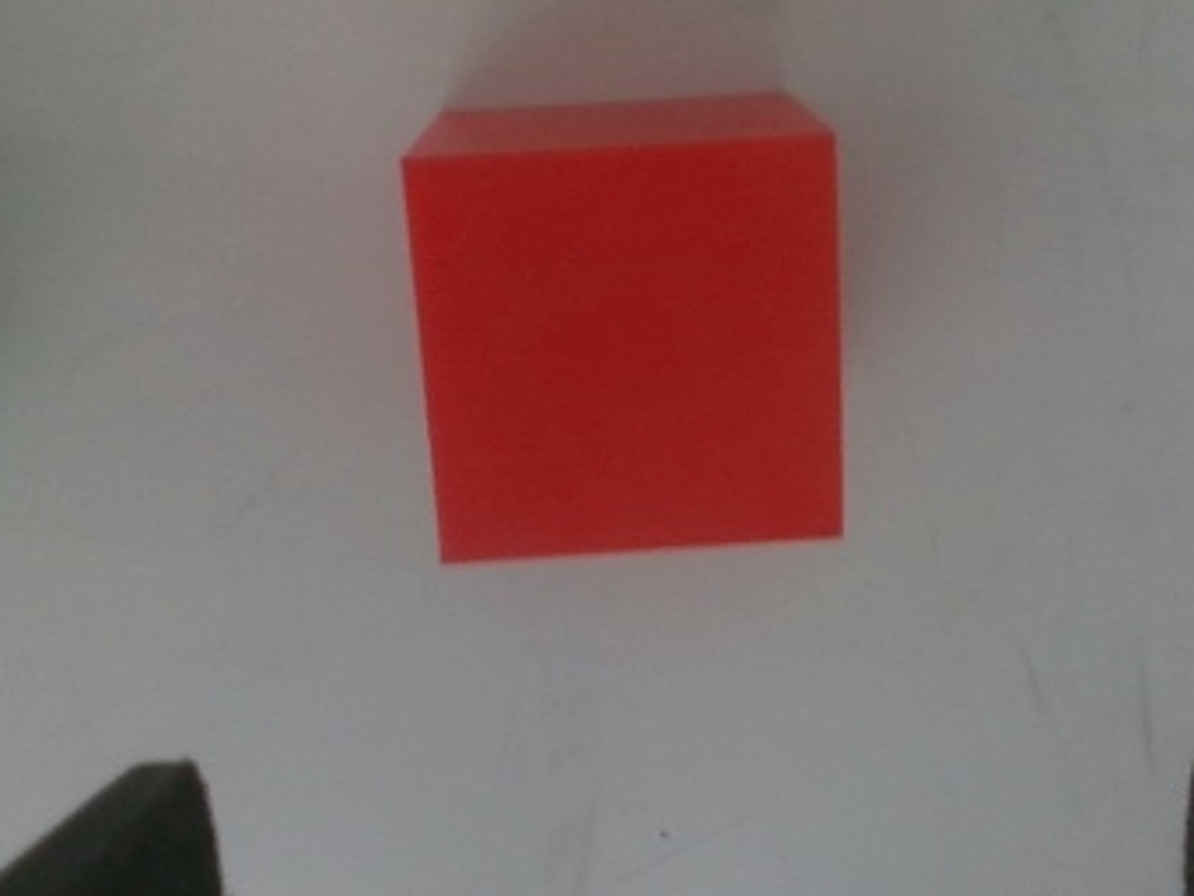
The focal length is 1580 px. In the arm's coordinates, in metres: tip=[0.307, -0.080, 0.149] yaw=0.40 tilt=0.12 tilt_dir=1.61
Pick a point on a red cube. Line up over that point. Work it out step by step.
Red cube: pixel (621, 225)
Going straight down, the gripper lands at: (682, 549)
Offset right in the picture ≈ -0.006 m
Offset up in the picture ≈ 0.038 m
Picture right, in the arm's axes = (cos(yaw), sin(yaw)) = (cos(0.40), sin(0.40)) = (0.921, 0.389)
Picture up, in the arm's axes = (-sin(yaw), cos(yaw)) = (-0.389, 0.921)
Move = offset right · picture right + offset up · picture up = -0.006 · (0.921, 0.389) + 0.038 · (-0.389, 0.921) = (-0.020, 0.033) m
Goal = tip + move = (0.307, -0.080) + (-0.020, 0.033) = (0.287, -0.047) m
Distance to move = √((-0.020)² + 0.033²) = 0.039 m
Already lined up (within 0.02 m)? 0.039 ≥ 0.02, so no
